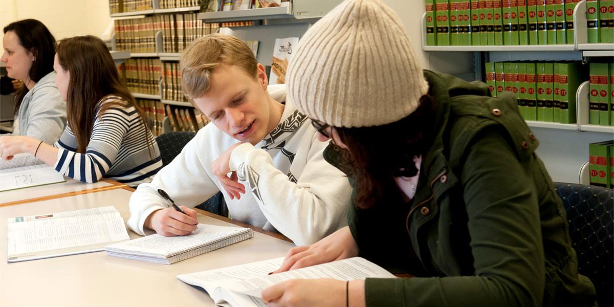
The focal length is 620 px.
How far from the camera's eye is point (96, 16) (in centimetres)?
619

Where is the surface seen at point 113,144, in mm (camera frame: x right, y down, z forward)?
(-687, -32, 2205)

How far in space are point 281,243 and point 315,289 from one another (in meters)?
0.53

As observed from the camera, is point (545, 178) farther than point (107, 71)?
No

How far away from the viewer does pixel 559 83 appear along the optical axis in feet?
8.80

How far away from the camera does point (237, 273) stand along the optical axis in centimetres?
114

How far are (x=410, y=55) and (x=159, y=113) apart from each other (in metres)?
4.62

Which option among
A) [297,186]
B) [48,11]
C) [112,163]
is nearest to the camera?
[297,186]

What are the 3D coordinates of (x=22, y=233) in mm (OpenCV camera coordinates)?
(-707, 199, 1546)

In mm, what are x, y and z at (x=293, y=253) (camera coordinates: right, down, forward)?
(-25, 188, 1169)

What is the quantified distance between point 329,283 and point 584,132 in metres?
2.42

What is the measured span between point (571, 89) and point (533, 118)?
0.23 metres

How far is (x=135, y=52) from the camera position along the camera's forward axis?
5.27 metres

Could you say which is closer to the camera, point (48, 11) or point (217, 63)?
point (217, 63)

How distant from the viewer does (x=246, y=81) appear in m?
1.43

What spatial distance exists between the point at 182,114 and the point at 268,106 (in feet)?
11.3

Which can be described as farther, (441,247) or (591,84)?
(591,84)

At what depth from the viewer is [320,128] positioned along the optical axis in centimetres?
94

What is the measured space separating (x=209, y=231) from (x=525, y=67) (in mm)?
1906

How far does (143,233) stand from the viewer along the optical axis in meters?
1.49

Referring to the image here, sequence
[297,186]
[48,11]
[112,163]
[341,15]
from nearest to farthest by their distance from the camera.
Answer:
[341,15]
[297,186]
[112,163]
[48,11]

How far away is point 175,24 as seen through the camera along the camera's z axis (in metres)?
4.73

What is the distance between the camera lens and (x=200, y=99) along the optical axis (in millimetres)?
1390
